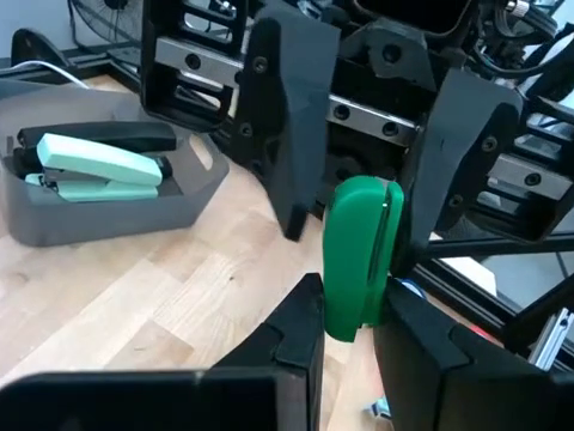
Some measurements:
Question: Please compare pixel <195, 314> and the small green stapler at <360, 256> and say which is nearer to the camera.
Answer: The small green stapler at <360, 256> is closer to the camera.

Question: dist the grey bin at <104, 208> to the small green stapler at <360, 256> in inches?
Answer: 12.3 in or so.

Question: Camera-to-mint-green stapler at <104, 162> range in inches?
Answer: About 14.8 in from the camera.

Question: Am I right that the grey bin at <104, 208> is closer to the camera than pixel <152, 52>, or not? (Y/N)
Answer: N

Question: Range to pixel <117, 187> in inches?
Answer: 15.9 in.

